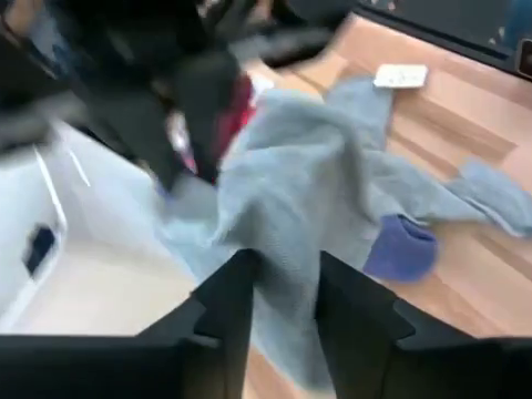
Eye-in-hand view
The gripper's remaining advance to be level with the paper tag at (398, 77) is 0.312 m.
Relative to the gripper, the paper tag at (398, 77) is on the right.
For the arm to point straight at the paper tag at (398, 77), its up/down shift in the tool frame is 0.052 m up.
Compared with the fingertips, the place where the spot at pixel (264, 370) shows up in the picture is lower.
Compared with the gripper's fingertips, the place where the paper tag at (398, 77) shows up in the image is higher.
